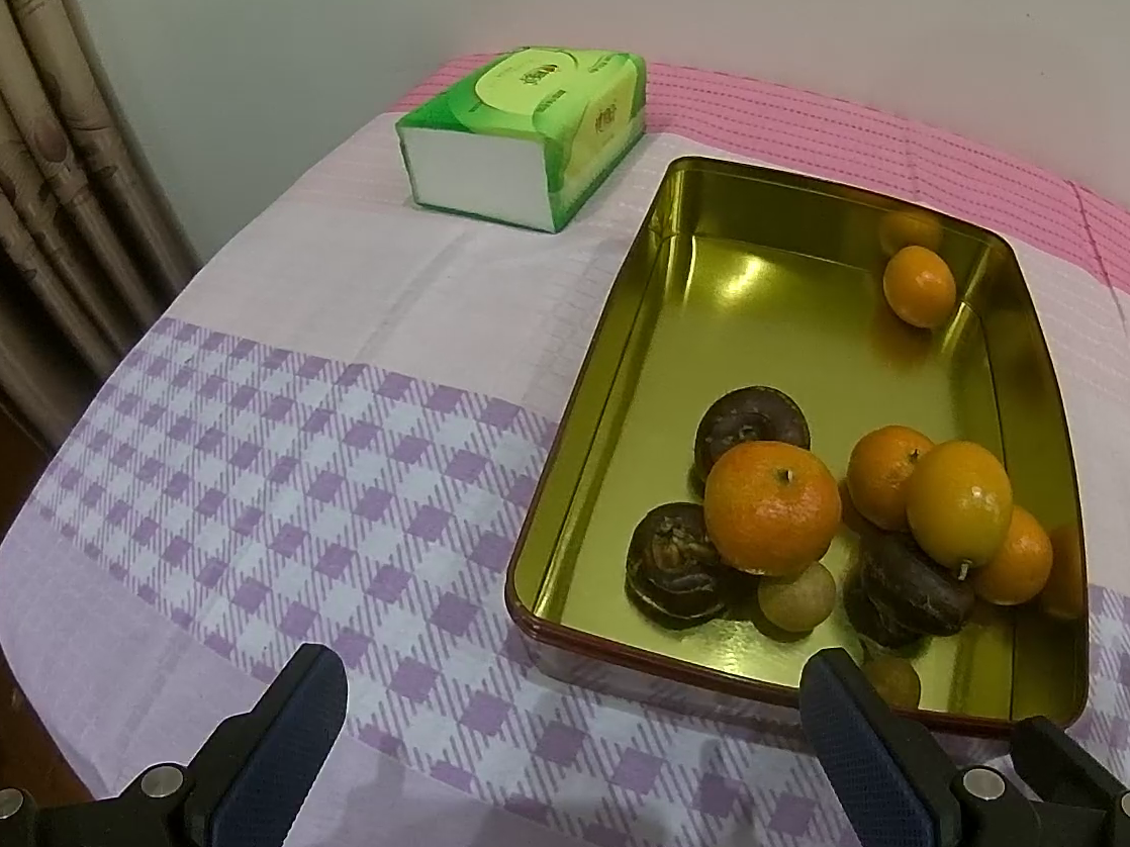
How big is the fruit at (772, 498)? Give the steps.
Physical span ~ 3.7 cm
Edge pixels: (772, 442), (772, 574)
Apparent span = 574 - 442 = 132 px
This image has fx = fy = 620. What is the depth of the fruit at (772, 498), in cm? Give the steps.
Depth = focal length * physical span / apparent span = 620 * 3.7 / 132 = 17.4 cm
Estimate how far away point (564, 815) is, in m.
0.168
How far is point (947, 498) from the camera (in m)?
0.158
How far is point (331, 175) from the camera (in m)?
0.371
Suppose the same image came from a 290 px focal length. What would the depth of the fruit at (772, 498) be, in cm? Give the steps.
Depth = focal length * physical span / apparent span = 290 * 3.7 / 132 = 8.1 cm
